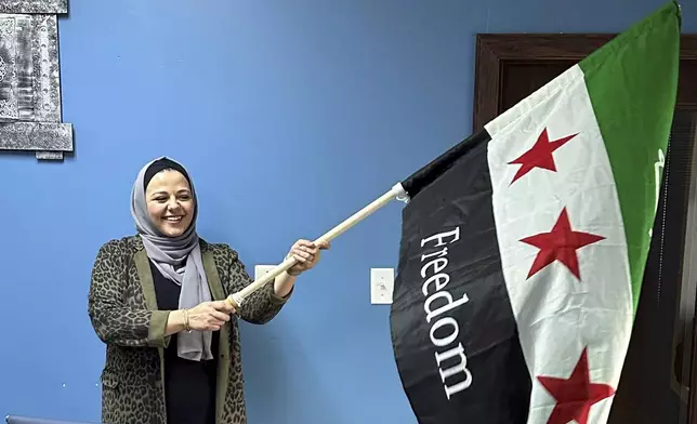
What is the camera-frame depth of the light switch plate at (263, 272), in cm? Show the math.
Edges: (254, 265), (277, 265)
True span across the line of sight ≈ 6.7 cm
Span in pixels = 277 - 254 = 23 px
Focal length ≈ 670 px
Depth = focal length · true span / span in pixels = 670 · 6.7 / 23 = 195.2 cm
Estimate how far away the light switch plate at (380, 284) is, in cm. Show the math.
Edges: (382, 267), (382, 304)
True span across the line of sight ≈ 10.7 cm
Span in pixels = 304 - 267 = 37 px
Depth = focal length · true span / span in pixels = 670 · 10.7 / 37 = 193.8 cm
